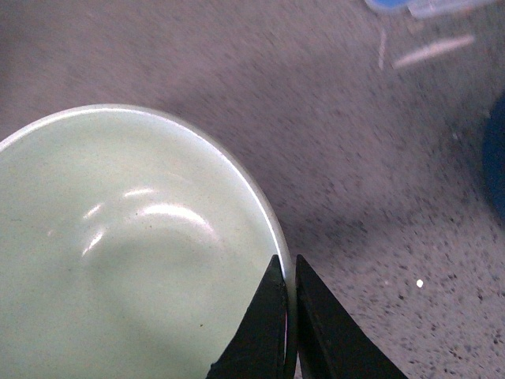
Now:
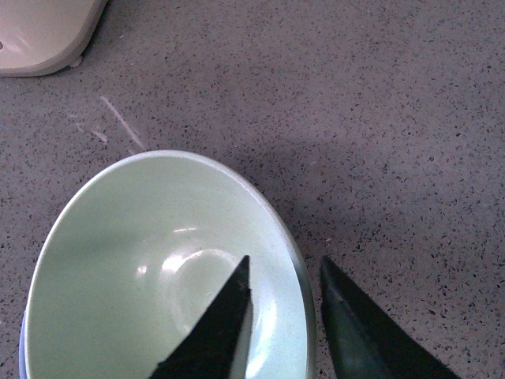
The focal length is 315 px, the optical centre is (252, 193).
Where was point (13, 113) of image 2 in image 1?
out of view
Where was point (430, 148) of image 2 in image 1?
hidden
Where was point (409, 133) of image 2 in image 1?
hidden
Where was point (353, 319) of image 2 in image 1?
on the gripper
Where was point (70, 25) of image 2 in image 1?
out of view
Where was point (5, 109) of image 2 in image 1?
out of view
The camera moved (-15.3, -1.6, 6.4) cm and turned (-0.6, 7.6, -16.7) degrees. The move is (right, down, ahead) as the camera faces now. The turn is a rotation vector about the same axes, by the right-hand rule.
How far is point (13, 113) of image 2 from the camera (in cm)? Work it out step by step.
Same point in image 1: out of view, so can't triangulate
Depth ≈ 24.6 cm
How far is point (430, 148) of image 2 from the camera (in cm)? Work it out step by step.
Same point in image 1: hidden, so can't triangulate
Depth ≈ 18.7 cm
